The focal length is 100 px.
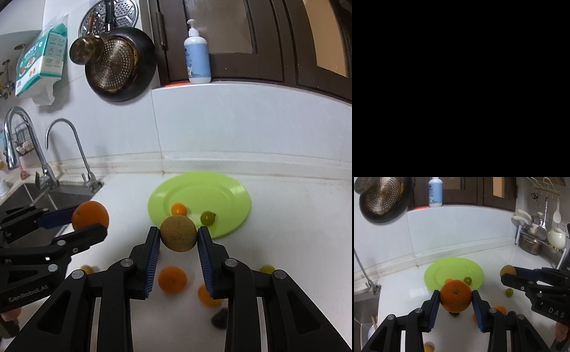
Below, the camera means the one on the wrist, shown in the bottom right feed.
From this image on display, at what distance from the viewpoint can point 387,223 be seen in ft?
0.874

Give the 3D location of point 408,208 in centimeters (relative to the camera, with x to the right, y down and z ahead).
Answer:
(-22.9, -24.6, 32.6)

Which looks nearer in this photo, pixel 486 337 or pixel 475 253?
pixel 486 337

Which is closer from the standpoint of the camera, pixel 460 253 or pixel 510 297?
pixel 510 297

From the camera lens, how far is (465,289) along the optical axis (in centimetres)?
10.3

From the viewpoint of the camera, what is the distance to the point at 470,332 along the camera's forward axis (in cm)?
19.6

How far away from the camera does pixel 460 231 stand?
445 mm

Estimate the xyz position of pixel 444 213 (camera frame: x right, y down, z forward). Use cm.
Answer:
(-6.9, -21.7, 36.3)

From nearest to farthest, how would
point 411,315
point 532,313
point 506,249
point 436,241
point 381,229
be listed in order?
1. point 411,315
2. point 532,313
3. point 381,229
4. point 436,241
5. point 506,249

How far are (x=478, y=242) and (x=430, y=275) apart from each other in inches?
12.60

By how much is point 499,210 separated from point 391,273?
2.185ft

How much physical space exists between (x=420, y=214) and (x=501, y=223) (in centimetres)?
46.7

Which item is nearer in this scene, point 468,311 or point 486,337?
point 486,337

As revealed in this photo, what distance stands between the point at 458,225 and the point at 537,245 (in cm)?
55.0

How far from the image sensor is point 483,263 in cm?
44.3

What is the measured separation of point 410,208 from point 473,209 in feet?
0.956

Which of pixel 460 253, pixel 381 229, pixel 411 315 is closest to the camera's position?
pixel 411 315

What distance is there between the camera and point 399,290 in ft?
0.948

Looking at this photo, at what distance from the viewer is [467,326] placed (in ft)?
0.682

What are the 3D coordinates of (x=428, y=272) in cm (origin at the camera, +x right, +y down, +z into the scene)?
(-12.8, 2.9, 35.1)

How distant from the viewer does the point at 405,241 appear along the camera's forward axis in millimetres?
345

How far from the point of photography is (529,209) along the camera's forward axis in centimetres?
56.4

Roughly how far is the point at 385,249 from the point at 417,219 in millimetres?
186
